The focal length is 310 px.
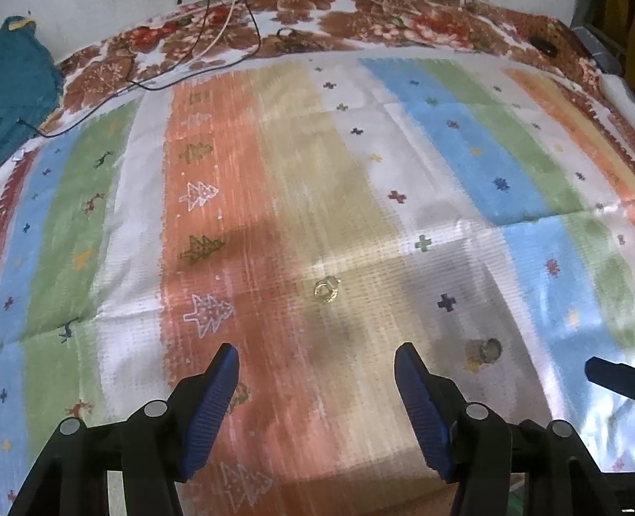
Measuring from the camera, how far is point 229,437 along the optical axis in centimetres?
18.5

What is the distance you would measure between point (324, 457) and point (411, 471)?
2.53 inches

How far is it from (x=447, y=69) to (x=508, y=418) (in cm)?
56.3

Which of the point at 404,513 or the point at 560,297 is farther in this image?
the point at 560,297

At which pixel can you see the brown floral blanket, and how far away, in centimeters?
(362, 19), 55.1 centimeters

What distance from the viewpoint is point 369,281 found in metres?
0.252

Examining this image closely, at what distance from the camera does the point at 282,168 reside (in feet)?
1.047

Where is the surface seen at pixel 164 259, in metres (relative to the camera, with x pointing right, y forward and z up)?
(-0.139, 0.262, 0.000)

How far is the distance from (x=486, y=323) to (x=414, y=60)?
1.629 ft

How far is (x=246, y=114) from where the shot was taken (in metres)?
0.371

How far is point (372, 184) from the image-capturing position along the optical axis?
0.303 metres

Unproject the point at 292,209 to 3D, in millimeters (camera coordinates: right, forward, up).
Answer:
(-23, 290, 45)

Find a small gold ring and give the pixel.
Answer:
(327, 289)

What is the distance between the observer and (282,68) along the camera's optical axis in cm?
44.1

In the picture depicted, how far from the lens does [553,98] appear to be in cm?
47.2

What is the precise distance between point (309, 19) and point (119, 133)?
1.540 feet

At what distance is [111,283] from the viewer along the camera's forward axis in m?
0.246

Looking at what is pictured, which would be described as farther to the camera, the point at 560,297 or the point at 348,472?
the point at 560,297

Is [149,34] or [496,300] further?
[149,34]

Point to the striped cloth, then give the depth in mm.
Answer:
[234, 181], 310 mm
